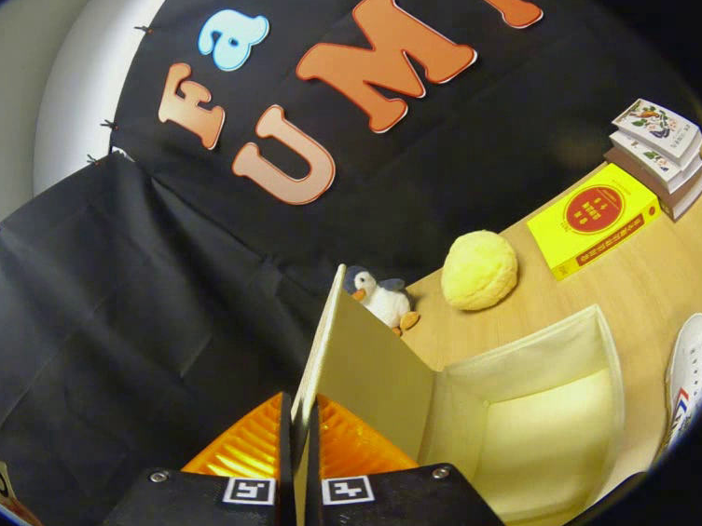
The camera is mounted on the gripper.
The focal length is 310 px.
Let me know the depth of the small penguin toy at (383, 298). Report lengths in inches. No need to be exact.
28
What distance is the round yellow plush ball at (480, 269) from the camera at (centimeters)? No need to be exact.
52
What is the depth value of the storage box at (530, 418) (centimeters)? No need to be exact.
29
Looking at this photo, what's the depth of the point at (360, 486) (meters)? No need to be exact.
0.06
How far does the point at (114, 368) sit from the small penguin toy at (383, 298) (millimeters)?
823
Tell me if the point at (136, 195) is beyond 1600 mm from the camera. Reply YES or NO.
NO
